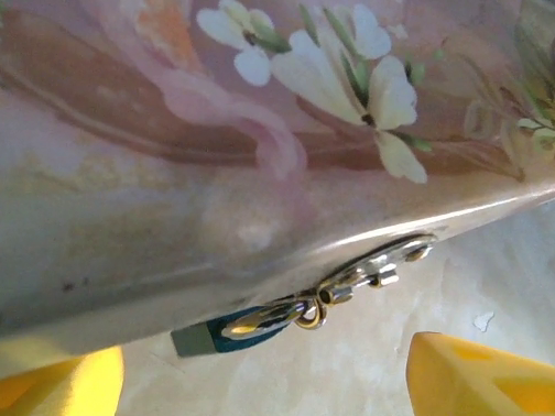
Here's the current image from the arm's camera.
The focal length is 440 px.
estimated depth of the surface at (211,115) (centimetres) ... 4.5
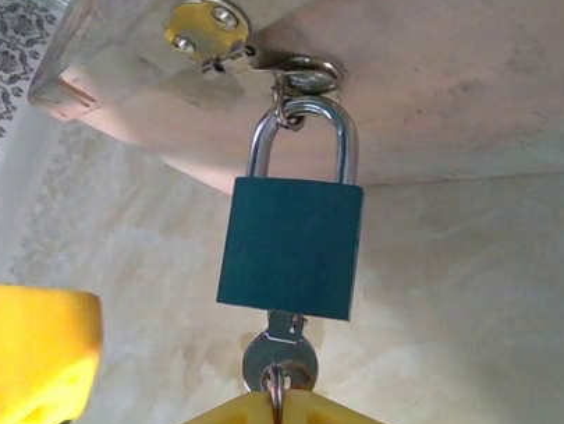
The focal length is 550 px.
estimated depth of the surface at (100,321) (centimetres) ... 13.6
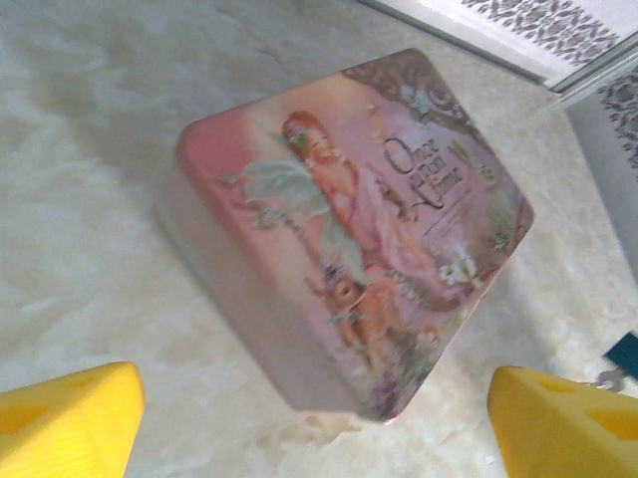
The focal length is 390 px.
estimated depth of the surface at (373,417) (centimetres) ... 18.9
